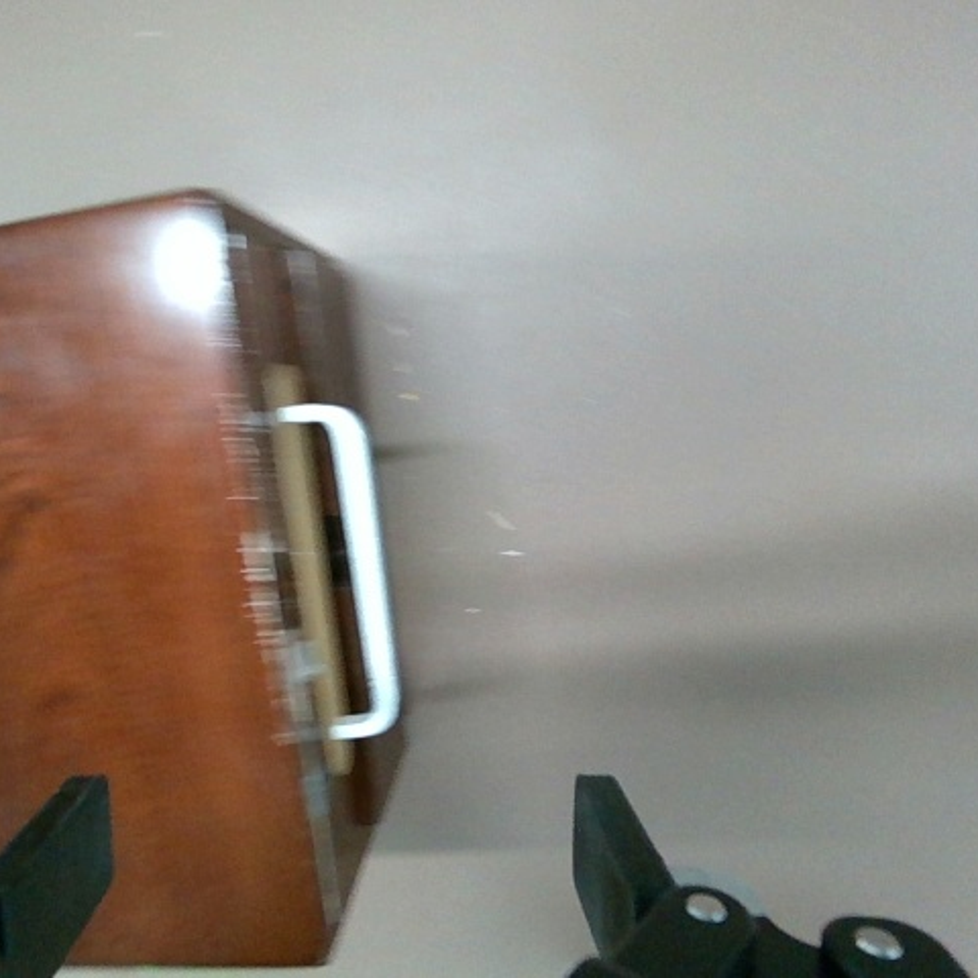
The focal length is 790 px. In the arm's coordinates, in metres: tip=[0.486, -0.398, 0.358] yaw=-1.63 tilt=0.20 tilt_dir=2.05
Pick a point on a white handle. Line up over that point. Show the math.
White handle: at (353, 467)
Where the gripper would land: (471, 486)
Gap right in the image ≈ -0.043 m
Gap up in the image ≈ 0.037 m
Image right, in the arm's axes = (cos(yaw), sin(yaw)) = (cos(-1.63), sin(-1.63)) = (-0.059, -0.998)
Image up, in the arm's axes = (-sin(yaw), cos(yaw)) = (0.998, -0.059)
Move = gap right · image right + gap up · image up = -0.043 · (-0.059, -0.998) + 0.037 · (0.998, -0.059) = (0.039, 0.041) m
Goal = tip + move = (0.486, -0.398) + (0.039, 0.041) = (0.525, -0.357) m
Distance to move = √(0.039² + 0.041²) = 0.057 m
Lined up before moving (within 0.02 m)? 0.057 ≥ 0.02, so no
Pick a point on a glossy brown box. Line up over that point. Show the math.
Glossy brown box: at (9, 483)
Where the gripper would land: (471, 486)
Gap right in the image ≈ -0.186 m
Gap up in the image ≈ 0.037 m
Image right, in the arm's axes = (cos(yaw), sin(yaw)) = (cos(-1.63), sin(-1.63)) = (-0.059, -0.998)
Image up, in the arm's axes = (-sin(yaw), cos(yaw)) = (0.998, -0.059)
Move = gap right · image right + gap up · image up = -0.186 · (-0.059, -0.998) + 0.037 · (0.998, -0.059) = (0.048, 0.183) m
Goal = tip + move = (0.486, -0.398) + (0.048, 0.183) = (0.534, -0.215) m
Distance to move = √(0.048² + 0.183²) = 0.189 m
Lined up before moving (within 0.02 m)? 0.189 ≥ 0.02, so no
